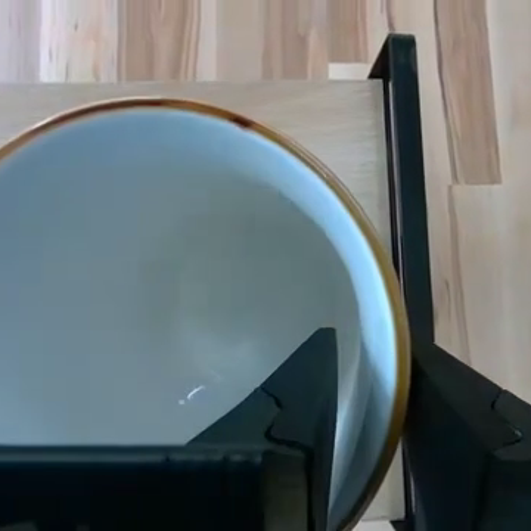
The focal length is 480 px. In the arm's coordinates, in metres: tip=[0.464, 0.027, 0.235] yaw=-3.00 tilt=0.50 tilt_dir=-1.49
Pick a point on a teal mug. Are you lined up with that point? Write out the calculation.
Teal mug: at (134, 280)
Spot straight below the gripper: (333, 347)
Error right in the picture ≈ -0.058 m
Error up in the picture ≈ 0.017 m
Picture right, in the arm's axes = (cos(yaw), sin(yaw)) = (cos(-3.00), sin(-3.00)) = (-0.990, -0.141)
Picture up, in the arm's axes = (-sin(yaw), cos(yaw)) = (0.141, -0.990)
Move = error right × picture right + error up × picture up = -0.058 × (-0.990, -0.141) + 0.017 × (0.141, -0.990) = (0.060, -0.009) m
New position = tip + move = (0.464, 0.027) + (0.060, -0.009) = (0.524, 0.018) m
Length of the move = √(0.060² + (-0.009)²) = 0.061 m
Lined up (within 0.02 m)? 0.061 ≥ 0.02, so no
